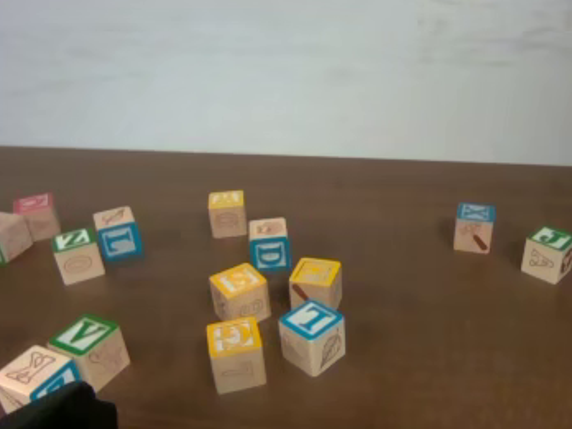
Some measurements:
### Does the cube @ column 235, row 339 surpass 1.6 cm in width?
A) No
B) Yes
B

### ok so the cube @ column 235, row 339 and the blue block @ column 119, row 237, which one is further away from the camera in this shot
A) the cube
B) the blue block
B

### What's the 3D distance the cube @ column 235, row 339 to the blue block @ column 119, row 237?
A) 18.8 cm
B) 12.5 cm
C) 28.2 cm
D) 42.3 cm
A

